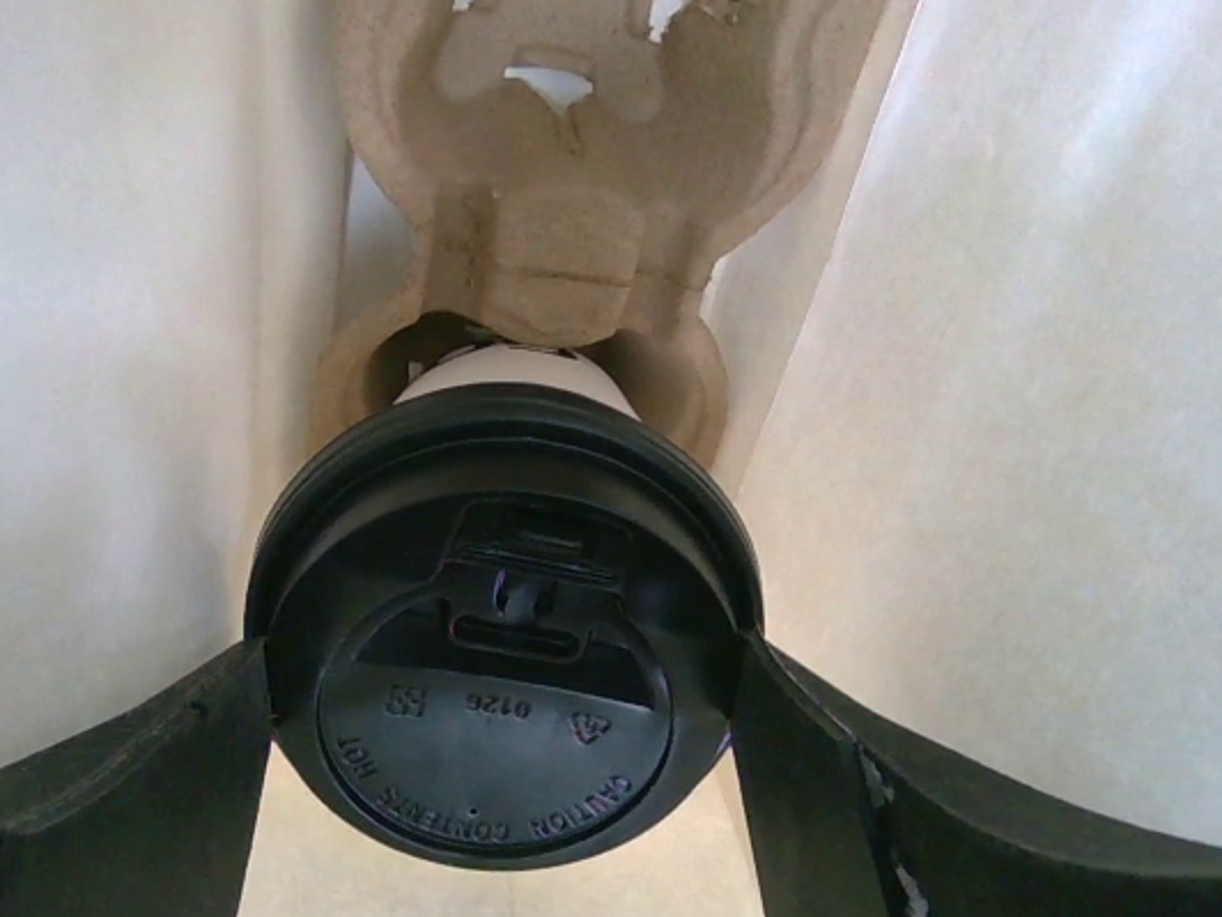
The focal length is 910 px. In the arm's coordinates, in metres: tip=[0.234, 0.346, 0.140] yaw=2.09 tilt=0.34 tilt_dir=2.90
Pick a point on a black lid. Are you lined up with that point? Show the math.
Black lid: pixel (504, 603)
Spot straight below the gripper: (504, 654)
Gap right in the image ≈ -0.001 m
Gap up in the image ≈ 0.018 m
Image right, in the arm's axes = (cos(yaw), sin(yaw)) = (cos(2.09), sin(2.09)) = (-0.496, 0.868)
Image up, in the arm's axes = (-sin(yaw), cos(yaw)) = (-0.868, -0.496)
Move = gap right × image right + gap up × image up = -0.001 × (-0.496, 0.868) + 0.018 × (-0.868, -0.496) = (-0.015, -0.010) m
Goal = tip + move = (0.234, 0.346) + (-0.015, -0.010) = (0.219, 0.336) m
Length of the move = √((-0.015)² + (-0.010)²) = 0.018 m
Lined up (within 0.02 m)? 0.018 < 0.02, so yes
